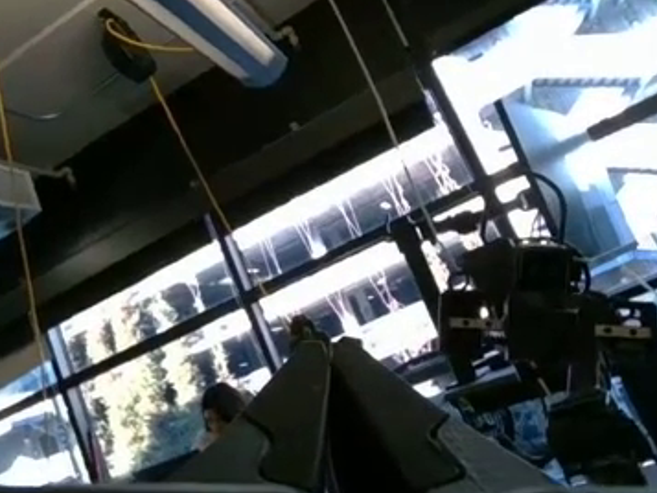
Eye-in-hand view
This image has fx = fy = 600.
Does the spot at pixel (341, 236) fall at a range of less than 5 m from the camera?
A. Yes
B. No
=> A
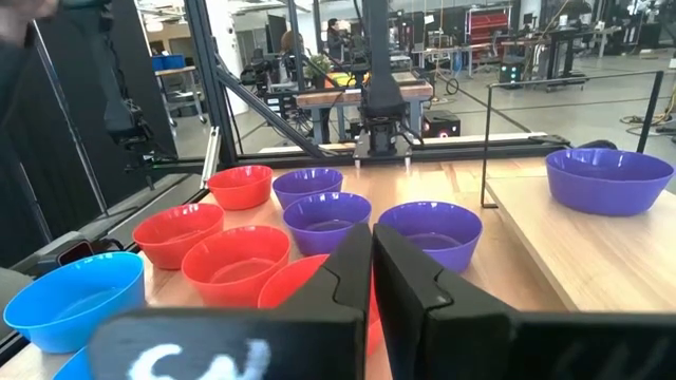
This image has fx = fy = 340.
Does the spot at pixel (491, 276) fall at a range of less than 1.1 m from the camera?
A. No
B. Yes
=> B
